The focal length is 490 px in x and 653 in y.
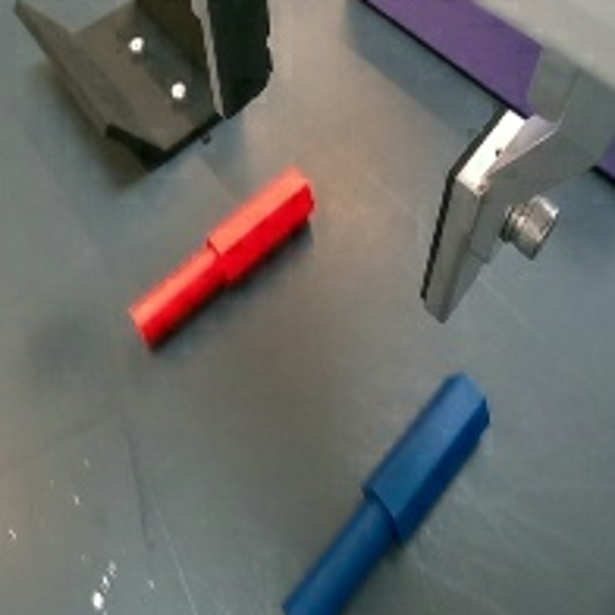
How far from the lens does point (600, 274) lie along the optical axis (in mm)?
251

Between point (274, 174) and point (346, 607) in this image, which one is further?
point (274, 174)

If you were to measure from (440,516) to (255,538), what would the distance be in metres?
0.075

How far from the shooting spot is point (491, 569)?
193 mm

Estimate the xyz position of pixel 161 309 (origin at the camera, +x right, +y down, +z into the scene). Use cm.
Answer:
(-6.8, 0.0, 22.7)

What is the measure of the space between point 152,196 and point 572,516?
0.784 ft

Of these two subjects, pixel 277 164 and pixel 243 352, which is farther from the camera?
pixel 277 164

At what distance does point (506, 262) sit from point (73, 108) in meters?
0.273

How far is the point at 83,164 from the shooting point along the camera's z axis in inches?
11.37

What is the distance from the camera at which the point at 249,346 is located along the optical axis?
0.774 ft

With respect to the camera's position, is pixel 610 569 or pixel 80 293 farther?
pixel 80 293

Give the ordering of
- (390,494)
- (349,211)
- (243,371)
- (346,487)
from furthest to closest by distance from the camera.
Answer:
(349,211) > (243,371) > (346,487) > (390,494)

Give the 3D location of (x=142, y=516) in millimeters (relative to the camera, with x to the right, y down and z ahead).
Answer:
(-68, 64, 203)

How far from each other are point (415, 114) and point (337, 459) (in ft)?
0.577

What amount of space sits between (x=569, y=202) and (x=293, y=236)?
0.512ft

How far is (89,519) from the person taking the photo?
203 millimetres

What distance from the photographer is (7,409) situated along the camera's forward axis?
0.224m

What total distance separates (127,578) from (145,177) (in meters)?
0.165

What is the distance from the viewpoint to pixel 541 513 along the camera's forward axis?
0.202 m

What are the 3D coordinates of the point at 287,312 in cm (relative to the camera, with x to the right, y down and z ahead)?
(-1.0, 0.2, 24.4)

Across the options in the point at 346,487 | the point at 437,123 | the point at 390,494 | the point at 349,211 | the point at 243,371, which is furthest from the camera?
the point at 437,123

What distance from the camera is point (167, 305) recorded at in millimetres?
228

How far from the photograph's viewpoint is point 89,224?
0.882ft
